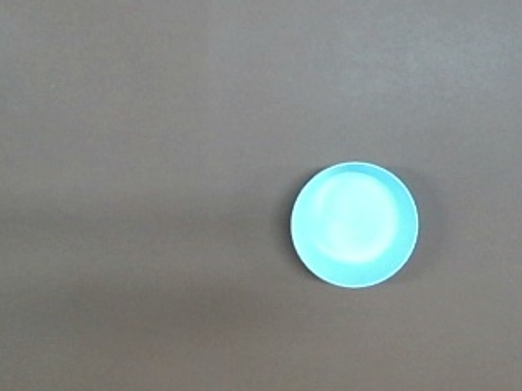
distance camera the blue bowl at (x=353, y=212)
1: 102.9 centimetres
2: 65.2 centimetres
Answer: 2: 65.2 centimetres
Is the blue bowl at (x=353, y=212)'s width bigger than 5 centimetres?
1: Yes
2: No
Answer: 1: Yes
